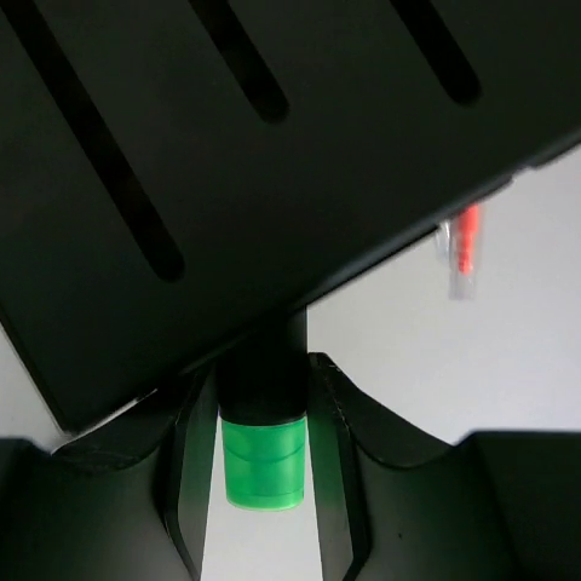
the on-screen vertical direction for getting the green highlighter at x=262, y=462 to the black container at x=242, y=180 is up
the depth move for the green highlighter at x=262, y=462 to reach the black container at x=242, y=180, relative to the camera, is closer
